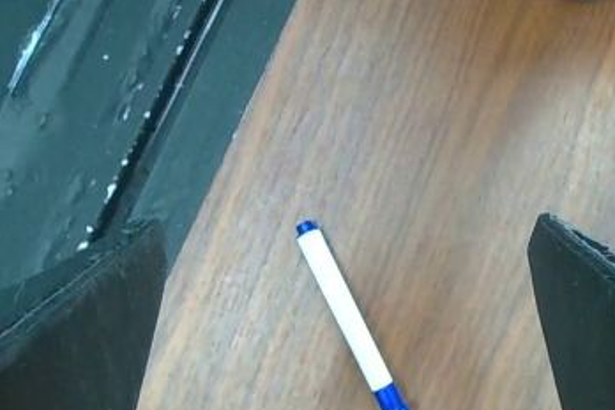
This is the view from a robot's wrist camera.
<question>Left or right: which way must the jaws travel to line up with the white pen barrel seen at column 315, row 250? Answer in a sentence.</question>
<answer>Relative to the end effector, the white pen barrel seen at column 315, row 250 falls on the left.</answer>
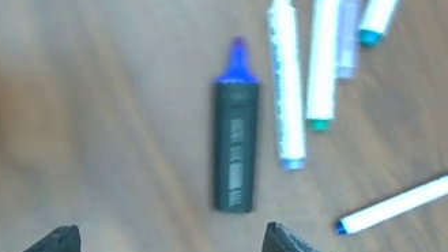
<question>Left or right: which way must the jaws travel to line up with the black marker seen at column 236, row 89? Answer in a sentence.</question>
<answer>Relative to the end effector, the black marker seen at column 236, row 89 falls on the right.</answer>
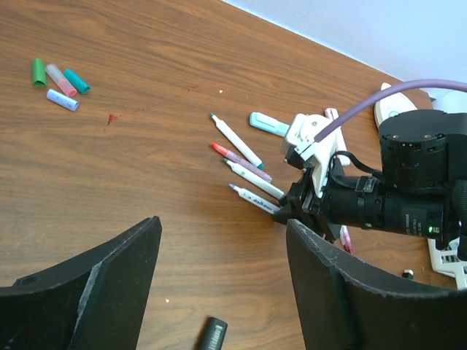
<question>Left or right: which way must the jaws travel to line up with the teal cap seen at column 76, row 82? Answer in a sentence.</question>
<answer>Relative to the end effector, the teal cap seen at column 76, row 82 falls on the left.</answer>
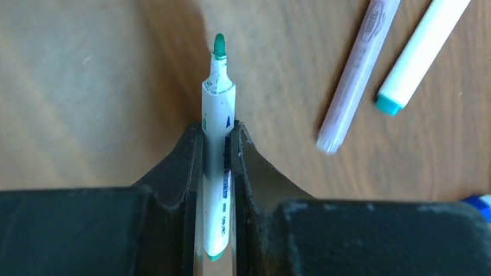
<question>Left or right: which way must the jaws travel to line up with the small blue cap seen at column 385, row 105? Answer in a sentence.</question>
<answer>Relative to the end effector, the small blue cap seen at column 385, row 105 falls on the right.</answer>
